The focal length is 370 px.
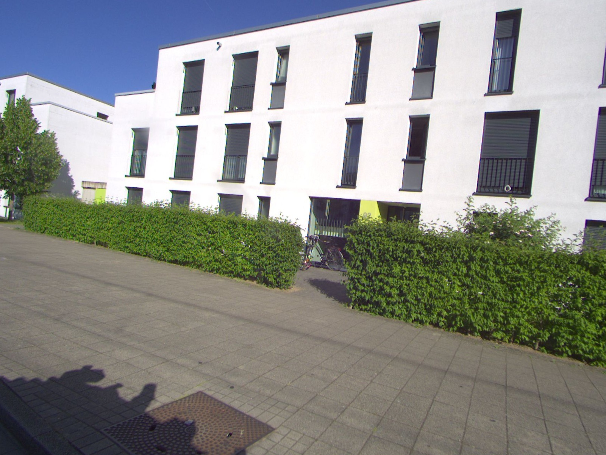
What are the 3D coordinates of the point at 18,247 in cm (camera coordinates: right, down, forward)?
(-808, 56, 1093)

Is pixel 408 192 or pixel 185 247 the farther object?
pixel 408 192

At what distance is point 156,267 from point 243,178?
23.4 ft

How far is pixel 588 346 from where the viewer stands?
499 cm

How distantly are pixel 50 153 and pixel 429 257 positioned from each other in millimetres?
21839

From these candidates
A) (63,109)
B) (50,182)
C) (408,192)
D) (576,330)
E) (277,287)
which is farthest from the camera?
(63,109)

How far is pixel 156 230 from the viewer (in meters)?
11.1

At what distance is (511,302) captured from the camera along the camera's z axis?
5.63 m

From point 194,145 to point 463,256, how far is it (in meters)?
14.1

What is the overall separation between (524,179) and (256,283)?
797 centimetres

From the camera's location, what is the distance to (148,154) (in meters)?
18.4

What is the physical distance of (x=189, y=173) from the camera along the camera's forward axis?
17301mm

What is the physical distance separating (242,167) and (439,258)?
1118cm

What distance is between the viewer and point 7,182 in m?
19.6

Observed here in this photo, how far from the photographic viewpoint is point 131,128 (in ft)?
63.2

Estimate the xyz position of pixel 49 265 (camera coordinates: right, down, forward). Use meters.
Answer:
(-5.50, 0.80, 8.32)

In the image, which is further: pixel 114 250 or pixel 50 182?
pixel 50 182

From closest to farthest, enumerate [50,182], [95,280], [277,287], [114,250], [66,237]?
1. [95,280]
2. [277,287]
3. [114,250]
4. [66,237]
5. [50,182]

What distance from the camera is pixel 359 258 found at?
7.00 m

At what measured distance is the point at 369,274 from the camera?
22.5 ft

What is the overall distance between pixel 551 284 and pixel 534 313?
1.59 feet

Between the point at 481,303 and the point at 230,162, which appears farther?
the point at 230,162

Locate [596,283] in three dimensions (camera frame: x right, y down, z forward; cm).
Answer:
(428, 79, 528)
